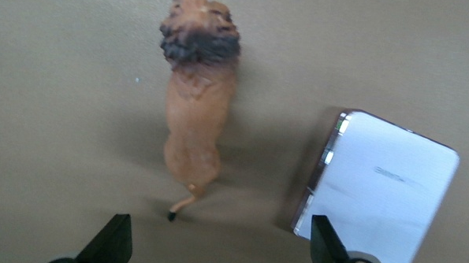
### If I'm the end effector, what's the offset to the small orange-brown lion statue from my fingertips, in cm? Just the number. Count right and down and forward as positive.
[-0.8, -6.8, -2.6]

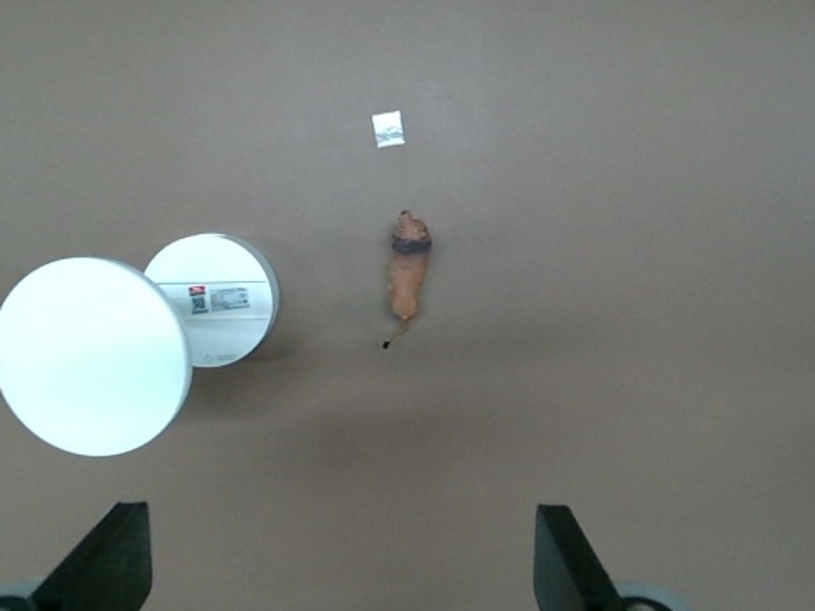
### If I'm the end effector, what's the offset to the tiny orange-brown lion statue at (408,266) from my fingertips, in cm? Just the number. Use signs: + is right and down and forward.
[2.8, -3.4, 38.6]

